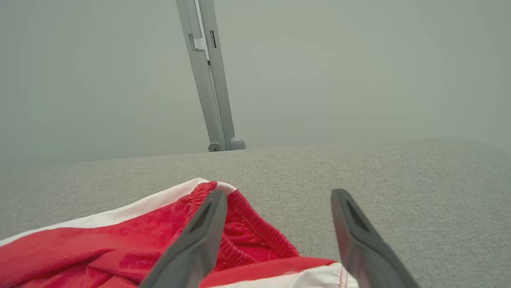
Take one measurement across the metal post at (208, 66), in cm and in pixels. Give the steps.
Physical span ≈ 7.1 cm
Edges: (192, 70), (222, 63)
Span in pixels = sqrt((222 - 192)^2 + (70 - 63)^2) = 31 px
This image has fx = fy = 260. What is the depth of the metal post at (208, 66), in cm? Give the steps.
Distance from the camera = focal length * physical span / span in pixels = 260 * 7.1 / 31 = 59.5 cm
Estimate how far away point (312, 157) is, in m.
0.368
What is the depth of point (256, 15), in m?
0.554
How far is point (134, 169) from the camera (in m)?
0.377
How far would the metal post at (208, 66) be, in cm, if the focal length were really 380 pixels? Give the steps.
Distance from the camera = focal length * physical span / span in pixels = 380 * 7.1 / 31 = 87.0 cm
